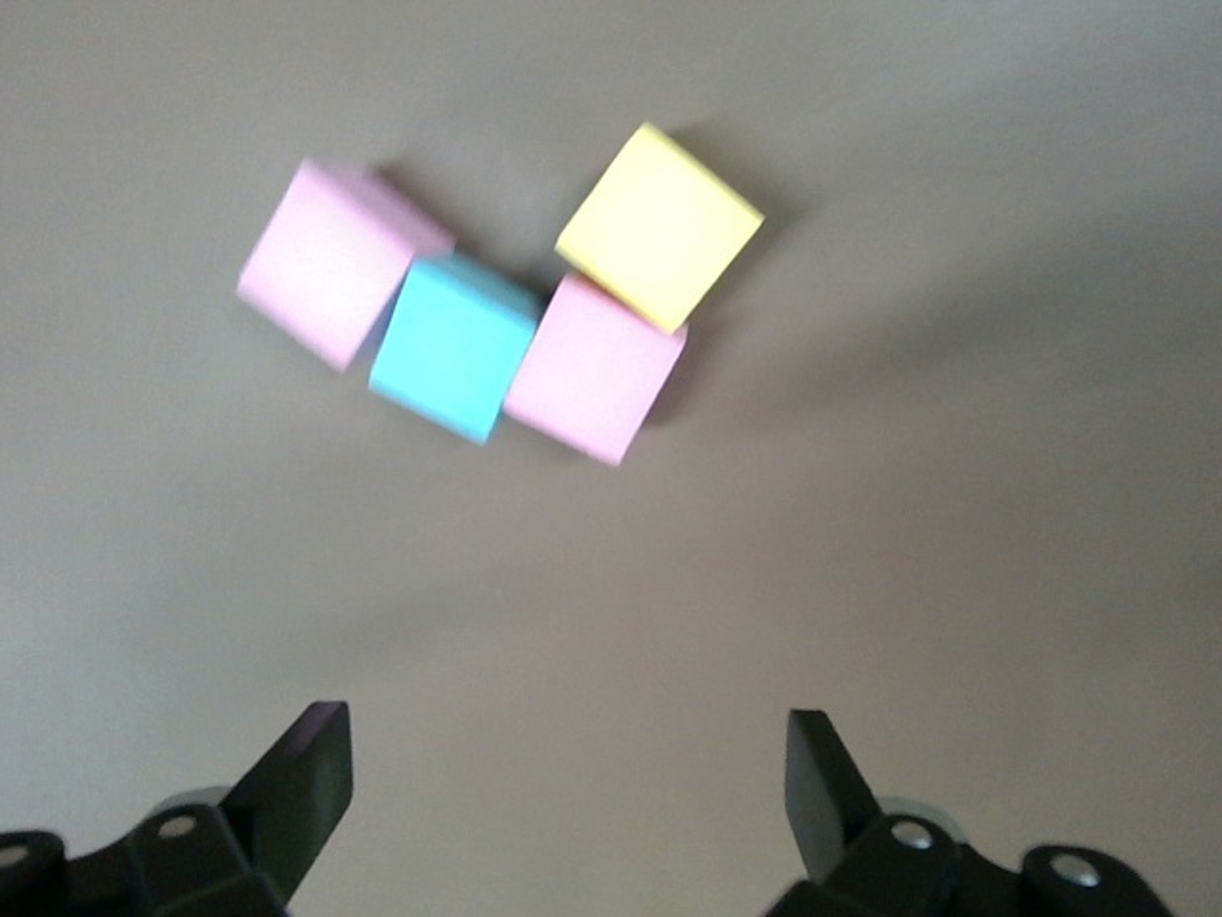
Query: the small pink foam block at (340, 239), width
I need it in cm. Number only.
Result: 6.0
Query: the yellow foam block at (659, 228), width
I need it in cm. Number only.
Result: 6.1
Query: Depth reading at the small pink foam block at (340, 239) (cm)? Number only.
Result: 31.7
